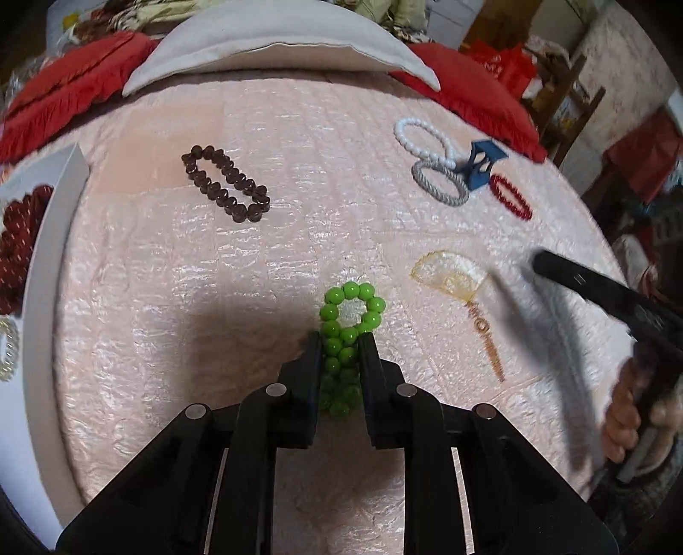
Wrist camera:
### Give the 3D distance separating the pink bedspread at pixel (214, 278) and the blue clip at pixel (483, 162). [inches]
10.0 inches

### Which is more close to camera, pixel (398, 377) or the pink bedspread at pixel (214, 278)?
pixel (398, 377)

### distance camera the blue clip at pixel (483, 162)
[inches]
8.4 inches

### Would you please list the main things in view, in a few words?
Beaded bracelets, hand fan, cushions, box, grippers

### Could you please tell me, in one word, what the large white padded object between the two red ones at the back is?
Pillow

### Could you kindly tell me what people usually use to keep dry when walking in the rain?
An umbrella or raincoat

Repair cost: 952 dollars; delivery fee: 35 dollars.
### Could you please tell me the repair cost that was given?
952 dollars

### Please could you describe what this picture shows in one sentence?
A black gripper holds a string of green beads above a pale pink bedspread, with other beaded jewellery, a small fan and cushions around it.

